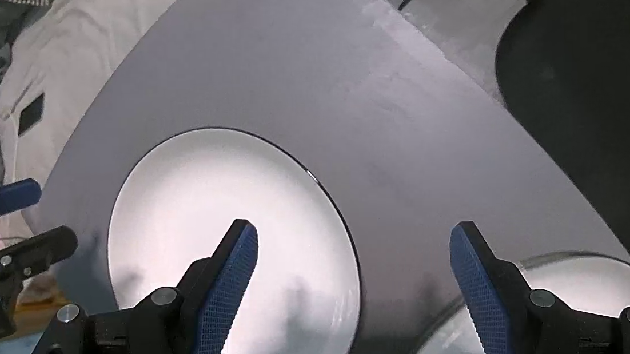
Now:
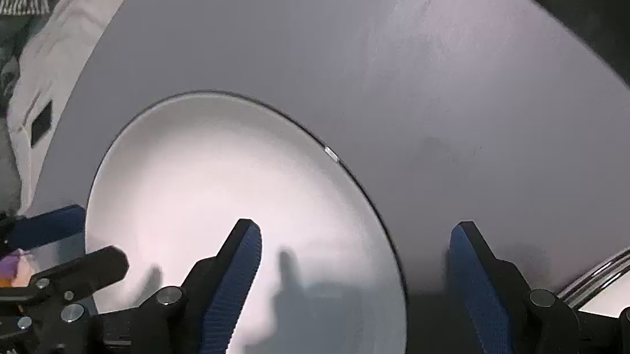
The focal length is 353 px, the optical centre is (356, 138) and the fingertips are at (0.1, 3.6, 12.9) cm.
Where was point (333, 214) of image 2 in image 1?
[309, 225]
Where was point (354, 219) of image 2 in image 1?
[326, 232]
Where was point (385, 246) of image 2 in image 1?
[350, 256]
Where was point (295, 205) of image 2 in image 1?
[279, 215]
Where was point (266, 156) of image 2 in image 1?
[258, 174]
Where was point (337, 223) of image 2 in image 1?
[312, 234]
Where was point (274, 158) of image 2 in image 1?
[264, 176]
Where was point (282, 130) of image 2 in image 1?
[273, 155]
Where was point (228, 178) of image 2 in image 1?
[226, 191]
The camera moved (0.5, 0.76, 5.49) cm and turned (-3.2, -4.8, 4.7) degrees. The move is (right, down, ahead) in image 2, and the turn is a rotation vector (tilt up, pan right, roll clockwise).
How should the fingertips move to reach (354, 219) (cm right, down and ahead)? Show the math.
Same point in image 1: (326, 232)
Lens distortion: small
With the camera's turn undone = (326, 232) rotated by (3.2, 4.8, -4.7) degrees = (363, 212)
Parallax in x = 363 - 354 = 9 px, too small to triangulate
Estimated depth ~ 12.7 cm
Right of the camera = (x - centre x) * depth / focal length = (354 - 356) * 12.7 / 353 = -0.1 cm
Down from the camera = (y - centre y) * depth / focal length = (219 - 138) * 12.7 / 353 = 2.9 cm
From the fingertips = (right, down, depth) - fingertips = (-0.1, 2.9, 12.7) - (0.1, 3.6, 12.9) = (-0.2, -0.7, -0.2) cm
Between the fingers? yes
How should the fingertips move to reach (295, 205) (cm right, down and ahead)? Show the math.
Same point in image 1: (279, 215)
Lens distortion: too large to triangulate
Estimated depth ~ 14.3 cm
Right of the camera = (x - centre x) * depth / focal length = (295 - 356) * 14.3 / 353 = -2.5 cm
Down from the camera = (y - centre y) * depth / focal length = (205 - 138) * 14.3 / 353 = 2.7 cm
From the fingertips = (right, down, depth) - fingertips = (-2.5, 2.7, 14.3) - (0.1, 3.6, 12.9) = (-2.6, -0.9, 1.4) cm
Between the fingers? no
